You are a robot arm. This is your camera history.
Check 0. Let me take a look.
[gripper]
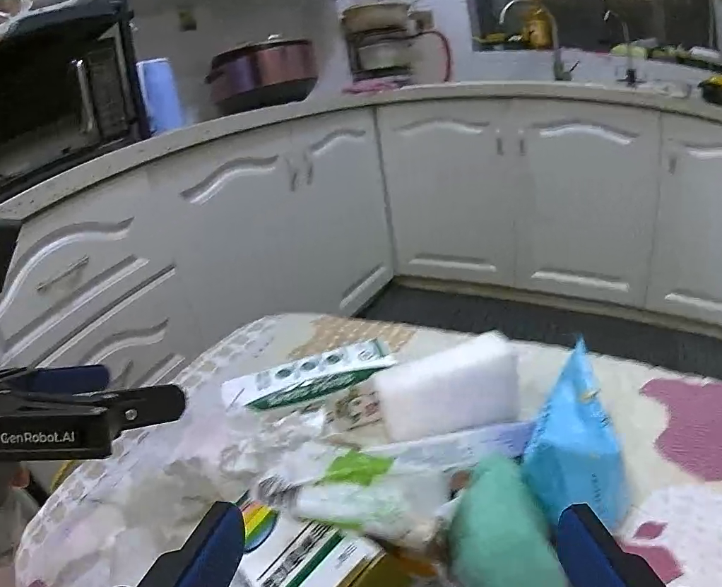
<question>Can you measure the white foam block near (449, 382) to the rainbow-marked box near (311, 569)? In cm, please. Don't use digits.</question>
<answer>Fourteen centimetres</answer>
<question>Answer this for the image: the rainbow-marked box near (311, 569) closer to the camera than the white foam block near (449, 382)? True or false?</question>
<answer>True</answer>
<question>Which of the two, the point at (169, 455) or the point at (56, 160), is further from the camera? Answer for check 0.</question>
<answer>The point at (56, 160)</answer>
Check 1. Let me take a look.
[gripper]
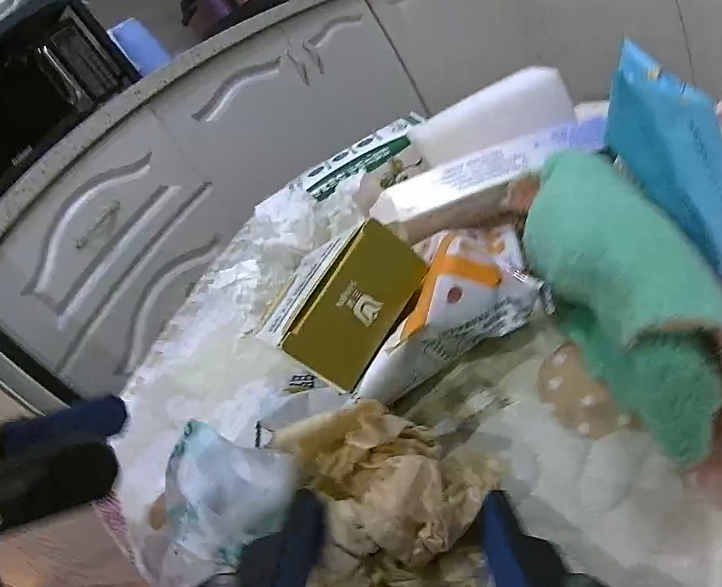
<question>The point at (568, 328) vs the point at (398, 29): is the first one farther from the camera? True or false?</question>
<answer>False</answer>
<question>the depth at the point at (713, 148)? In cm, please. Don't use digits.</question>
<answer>Eleven centimetres</answer>
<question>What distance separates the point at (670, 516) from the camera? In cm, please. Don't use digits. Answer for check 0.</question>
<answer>Eighteen centimetres</answer>
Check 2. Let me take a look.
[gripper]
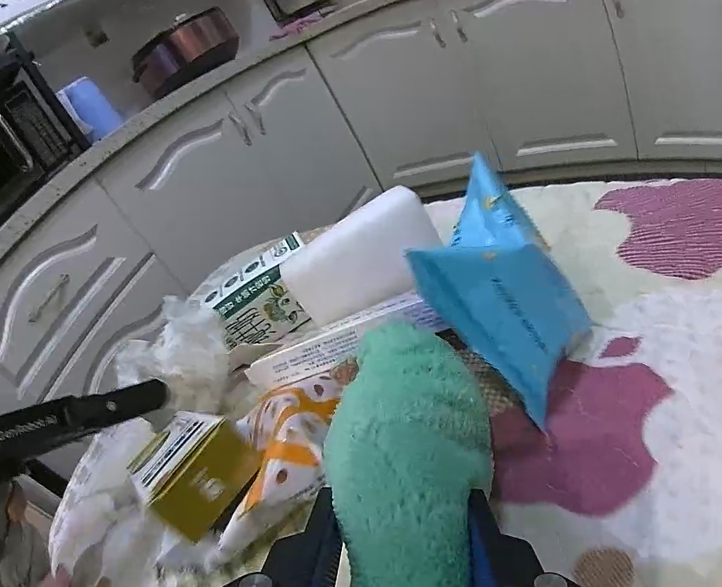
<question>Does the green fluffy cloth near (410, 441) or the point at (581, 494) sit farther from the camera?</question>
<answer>The point at (581, 494)</answer>
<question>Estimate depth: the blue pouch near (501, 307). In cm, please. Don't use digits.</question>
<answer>Fifteen centimetres</answer>
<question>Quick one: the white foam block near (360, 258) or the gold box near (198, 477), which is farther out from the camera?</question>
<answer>The white foam block</answer>
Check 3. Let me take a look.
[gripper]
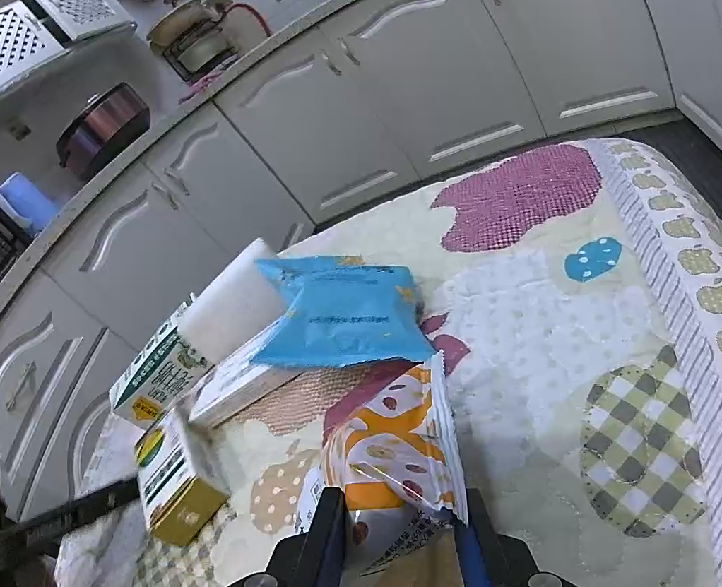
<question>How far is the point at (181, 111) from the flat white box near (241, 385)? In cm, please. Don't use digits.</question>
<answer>One hundred twenty-eight centimetres</answer>
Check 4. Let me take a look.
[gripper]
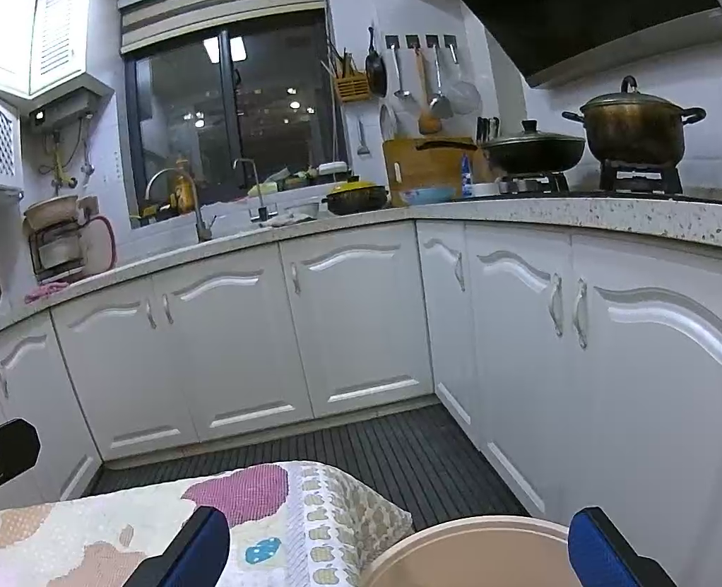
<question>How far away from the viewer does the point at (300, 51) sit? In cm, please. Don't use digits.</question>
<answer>Two hundred centimetres</answer>
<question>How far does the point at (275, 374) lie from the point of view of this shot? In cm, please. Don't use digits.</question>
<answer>One hundred fifty-three centimetres</answer>
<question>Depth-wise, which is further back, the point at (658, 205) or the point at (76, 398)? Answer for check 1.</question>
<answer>The point at (76, 398)</answer>
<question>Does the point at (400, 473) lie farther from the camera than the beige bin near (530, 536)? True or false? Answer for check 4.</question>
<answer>True</answer>
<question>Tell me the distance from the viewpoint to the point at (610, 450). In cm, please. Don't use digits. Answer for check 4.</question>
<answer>Fifty-six centimetres</answer>
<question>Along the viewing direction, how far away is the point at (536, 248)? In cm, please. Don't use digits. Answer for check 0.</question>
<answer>One hundred thirty-six centimetres</answer>
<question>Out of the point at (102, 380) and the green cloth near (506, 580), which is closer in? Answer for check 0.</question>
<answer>The green cloth near (506, 580)</answer>
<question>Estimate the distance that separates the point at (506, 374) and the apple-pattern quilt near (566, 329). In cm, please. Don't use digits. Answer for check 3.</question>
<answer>Three centimetres</answer>
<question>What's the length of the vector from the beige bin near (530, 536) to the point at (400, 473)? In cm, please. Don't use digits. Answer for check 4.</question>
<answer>Ninety centimetres</answer>
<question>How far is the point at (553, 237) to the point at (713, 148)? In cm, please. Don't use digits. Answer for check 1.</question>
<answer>Eight centimetres</answer>
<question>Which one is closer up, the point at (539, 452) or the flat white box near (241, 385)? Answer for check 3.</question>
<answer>The point at (539, 452)</answer>
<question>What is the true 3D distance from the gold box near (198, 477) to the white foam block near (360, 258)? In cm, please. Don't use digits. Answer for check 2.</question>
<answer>Fourteen centimetres</answer>
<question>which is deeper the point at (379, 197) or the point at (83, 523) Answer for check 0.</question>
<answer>The point at (379, 197)</answer>
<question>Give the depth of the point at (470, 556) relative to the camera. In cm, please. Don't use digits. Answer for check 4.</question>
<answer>Thirty-nine centimetres</answer>
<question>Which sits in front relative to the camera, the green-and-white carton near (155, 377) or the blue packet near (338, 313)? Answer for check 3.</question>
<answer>The blue packet</answer>
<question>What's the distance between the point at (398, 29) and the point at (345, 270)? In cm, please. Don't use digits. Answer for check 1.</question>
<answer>One hundred forty-five centimetres</answer>
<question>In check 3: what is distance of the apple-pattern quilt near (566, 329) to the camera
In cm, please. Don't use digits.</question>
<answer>Eighteen centimetres</answer>
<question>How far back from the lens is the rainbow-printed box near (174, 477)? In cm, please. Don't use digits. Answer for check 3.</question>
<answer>Twenty-two centimetres</answer>
